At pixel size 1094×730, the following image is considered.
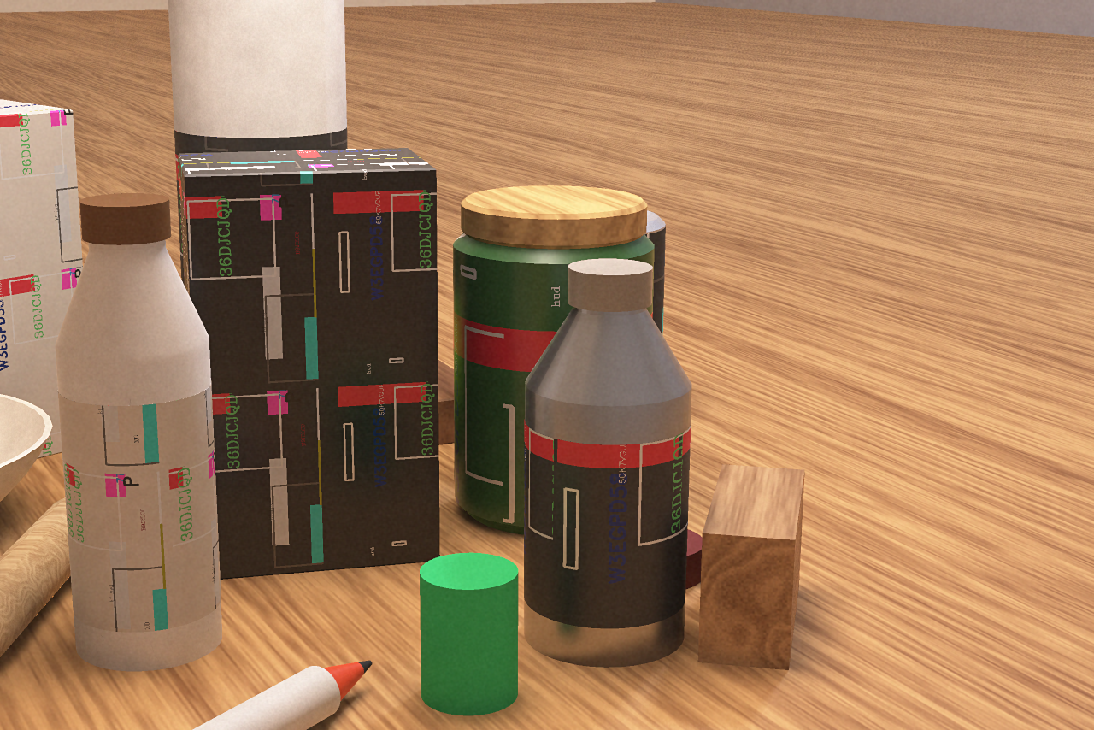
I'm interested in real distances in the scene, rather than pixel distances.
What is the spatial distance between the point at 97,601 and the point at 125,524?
0.032 meters

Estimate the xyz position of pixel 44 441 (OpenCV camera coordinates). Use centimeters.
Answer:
(-21.5, 3.3, 71.1)

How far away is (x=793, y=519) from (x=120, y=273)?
9.94 inches

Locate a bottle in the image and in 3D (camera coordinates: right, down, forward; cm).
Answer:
[138,447], at (-14.0, 2.8, 56.9)

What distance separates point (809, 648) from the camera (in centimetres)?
61.3

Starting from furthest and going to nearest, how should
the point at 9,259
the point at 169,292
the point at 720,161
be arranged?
1. the point at 720,161
2. the point at 9,259
3. the point at 169,292

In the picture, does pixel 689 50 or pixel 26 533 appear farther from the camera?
pixel 689 50

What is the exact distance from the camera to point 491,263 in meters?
0.695

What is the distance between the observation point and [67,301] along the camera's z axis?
81.8 cm

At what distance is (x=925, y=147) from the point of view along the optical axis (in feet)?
6.653

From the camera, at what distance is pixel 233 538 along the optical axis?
66.9 centimetres

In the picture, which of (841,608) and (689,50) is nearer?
(841,608)

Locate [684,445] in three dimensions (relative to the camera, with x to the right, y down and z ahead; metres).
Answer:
(0.049, 0.029, 0.592)

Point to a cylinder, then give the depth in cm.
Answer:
(468, 633), 55.1 cm

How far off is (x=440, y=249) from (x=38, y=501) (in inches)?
25.18

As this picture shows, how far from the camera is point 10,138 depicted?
78.0 cm

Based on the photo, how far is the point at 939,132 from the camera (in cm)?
217.4

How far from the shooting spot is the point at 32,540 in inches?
25.31

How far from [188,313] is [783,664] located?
24.4cm
